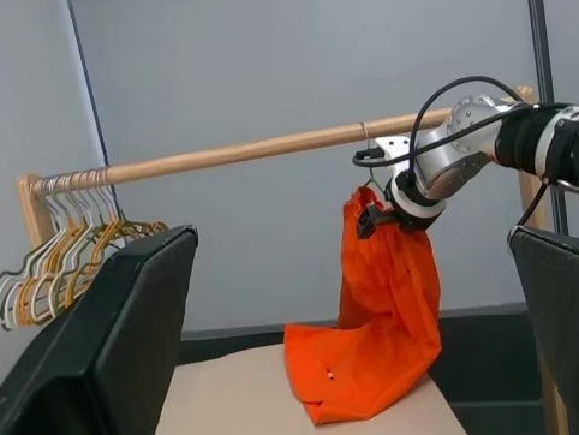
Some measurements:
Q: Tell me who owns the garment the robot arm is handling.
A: I can't tell who owns the garment from this photo.
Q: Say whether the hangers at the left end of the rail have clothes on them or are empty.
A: The hangers at the left end of the rail are empty.
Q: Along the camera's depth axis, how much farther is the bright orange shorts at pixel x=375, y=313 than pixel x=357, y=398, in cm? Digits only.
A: 13.1
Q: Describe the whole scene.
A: A robot arm reaches in from the right and holds a bright orange garment near a wooden clothes rail, with part of the fabric resting on a beige surface. A bunch of white and yellowish hangers is gathered at the left end of the rail. Dark gripper parts frame both sides of the view, and a plain grey wall is behind.
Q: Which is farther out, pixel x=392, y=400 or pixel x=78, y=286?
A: pixel x=78, y=286
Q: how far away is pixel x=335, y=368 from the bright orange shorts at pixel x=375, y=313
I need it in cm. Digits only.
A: 10.1
